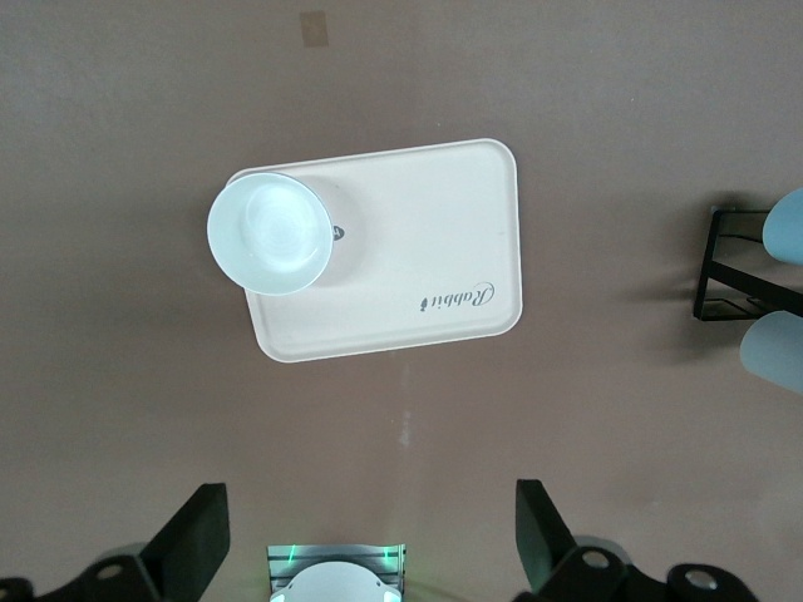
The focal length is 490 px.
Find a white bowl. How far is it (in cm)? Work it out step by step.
Pixel: (270, 232)
Opposite edges: (207, 233), (333, 233)
Size in pixels = 333 − 207 = 126 px
Actual size ≈ 12.0 cm
Distance from the camera = focal length × actual size / size in pixels = 490 × 12.0 / 126 = 46.7 cm
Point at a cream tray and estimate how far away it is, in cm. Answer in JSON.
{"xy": [415, 240], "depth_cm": 53.4}
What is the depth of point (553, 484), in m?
0.66
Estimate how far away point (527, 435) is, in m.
0.63
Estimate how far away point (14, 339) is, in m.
0.55
